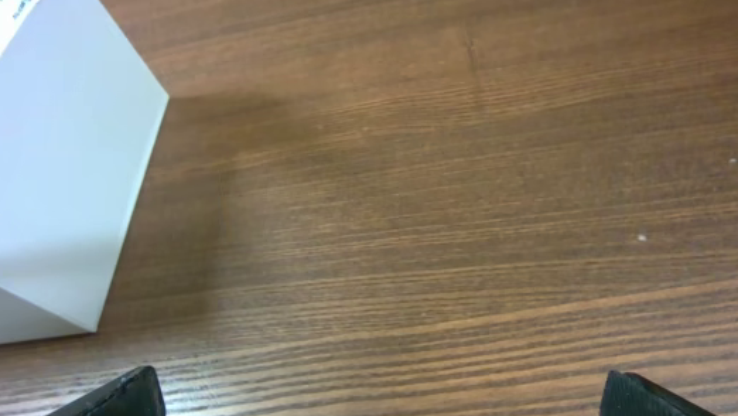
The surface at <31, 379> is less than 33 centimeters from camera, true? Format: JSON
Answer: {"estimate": true}
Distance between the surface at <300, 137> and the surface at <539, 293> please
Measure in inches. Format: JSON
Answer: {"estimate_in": 6.8}
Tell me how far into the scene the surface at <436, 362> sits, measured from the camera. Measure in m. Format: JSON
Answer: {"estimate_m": 0.195}
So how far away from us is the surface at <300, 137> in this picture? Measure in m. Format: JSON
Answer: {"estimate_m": 0.295}
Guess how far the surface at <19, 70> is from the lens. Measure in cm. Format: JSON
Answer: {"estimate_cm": 22.1}
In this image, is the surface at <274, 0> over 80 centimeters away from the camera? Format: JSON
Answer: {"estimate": false}
